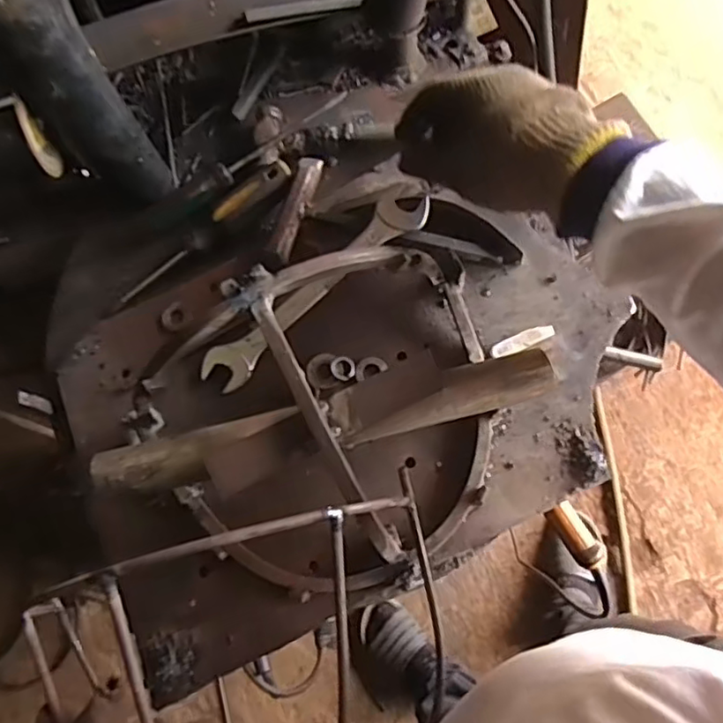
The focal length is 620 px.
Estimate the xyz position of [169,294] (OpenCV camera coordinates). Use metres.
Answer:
(-0.156, -0.054, 0.504)

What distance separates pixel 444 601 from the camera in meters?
1.16

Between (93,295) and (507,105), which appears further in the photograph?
(93,295)

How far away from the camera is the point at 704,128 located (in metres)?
1.42

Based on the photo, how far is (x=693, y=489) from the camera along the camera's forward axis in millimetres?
1208

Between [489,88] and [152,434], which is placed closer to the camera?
[489,88]

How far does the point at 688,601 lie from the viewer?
1.15m

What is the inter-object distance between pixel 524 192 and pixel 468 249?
10.0 centimetres

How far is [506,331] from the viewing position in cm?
46.6

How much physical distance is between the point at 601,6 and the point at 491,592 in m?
1.31

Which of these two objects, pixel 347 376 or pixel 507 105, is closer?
pixel 507 105

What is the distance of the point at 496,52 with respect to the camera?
573 mm

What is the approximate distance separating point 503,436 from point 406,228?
17.4 cm

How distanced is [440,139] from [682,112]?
4.108 feet

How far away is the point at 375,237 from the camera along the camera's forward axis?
47.2cm

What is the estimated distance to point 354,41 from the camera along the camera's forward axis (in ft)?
1.91

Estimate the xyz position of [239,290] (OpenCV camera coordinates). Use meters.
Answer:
(-0.071, -0.041, 0.362)

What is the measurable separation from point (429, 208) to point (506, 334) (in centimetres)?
11.3

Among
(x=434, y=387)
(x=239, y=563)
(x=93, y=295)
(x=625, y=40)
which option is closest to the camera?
(x=434, y=387)

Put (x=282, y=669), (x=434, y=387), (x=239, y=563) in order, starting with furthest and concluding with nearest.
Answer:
1. (x=282, y=669)
2. (x=239, y=563)
3. (x=434, y=387)

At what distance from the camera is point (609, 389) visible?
49.04 inches

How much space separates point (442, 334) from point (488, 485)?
11.7cm

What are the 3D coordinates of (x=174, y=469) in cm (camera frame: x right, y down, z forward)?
(-11.5, 6.6, 38.1)
